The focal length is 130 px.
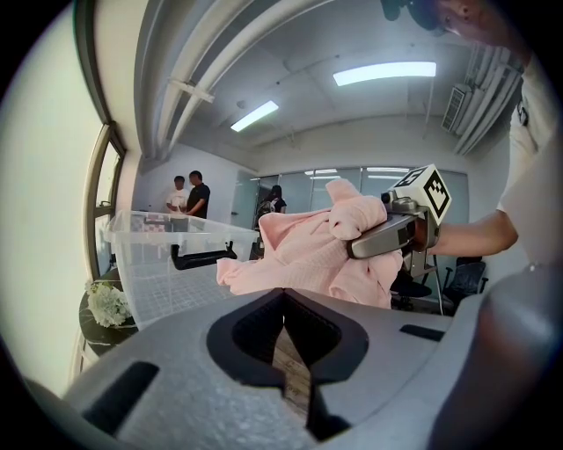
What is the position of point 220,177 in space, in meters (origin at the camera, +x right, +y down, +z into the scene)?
(-1.679, -1.285, 3.297)

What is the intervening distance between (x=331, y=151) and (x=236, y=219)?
3.132m

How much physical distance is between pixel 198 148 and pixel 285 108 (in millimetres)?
2257

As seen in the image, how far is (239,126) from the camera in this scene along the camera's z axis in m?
2.234

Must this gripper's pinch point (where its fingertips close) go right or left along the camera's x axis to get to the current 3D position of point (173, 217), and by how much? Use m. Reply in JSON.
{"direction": "left", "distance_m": 0.653}

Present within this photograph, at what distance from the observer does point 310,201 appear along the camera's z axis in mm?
3100

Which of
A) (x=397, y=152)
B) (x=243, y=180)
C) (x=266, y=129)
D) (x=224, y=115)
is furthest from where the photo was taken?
(x=243, y=180)

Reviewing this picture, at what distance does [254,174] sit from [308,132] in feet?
6.840

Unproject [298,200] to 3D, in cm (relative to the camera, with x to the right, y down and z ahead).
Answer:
(41.1, -59.7, 330.2)

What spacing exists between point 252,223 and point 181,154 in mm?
2813

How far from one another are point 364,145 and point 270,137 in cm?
252.7

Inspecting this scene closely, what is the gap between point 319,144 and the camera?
113.06 inches

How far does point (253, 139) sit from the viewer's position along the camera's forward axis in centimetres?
357.8

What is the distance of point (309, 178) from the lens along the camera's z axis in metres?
3.138

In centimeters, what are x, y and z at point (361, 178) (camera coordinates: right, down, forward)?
(163.1, -93.6, 240.7)

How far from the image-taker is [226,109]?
2232 millimetres

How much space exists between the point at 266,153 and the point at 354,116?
8.887 feet

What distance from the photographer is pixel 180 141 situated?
2.331 meters

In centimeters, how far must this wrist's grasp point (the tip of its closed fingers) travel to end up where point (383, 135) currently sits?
334.5

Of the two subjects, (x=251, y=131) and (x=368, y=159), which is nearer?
(x=368, y=159)

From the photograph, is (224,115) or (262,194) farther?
(262,194)

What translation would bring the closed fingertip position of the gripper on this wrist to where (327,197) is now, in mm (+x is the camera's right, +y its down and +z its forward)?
(1006, -661, 2741)

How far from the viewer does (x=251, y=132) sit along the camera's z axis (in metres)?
3.206

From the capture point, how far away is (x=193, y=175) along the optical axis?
209.2cm

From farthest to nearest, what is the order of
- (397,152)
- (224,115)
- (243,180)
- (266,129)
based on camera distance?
(243,180)
(266,129)
(224,115)
(397,152)
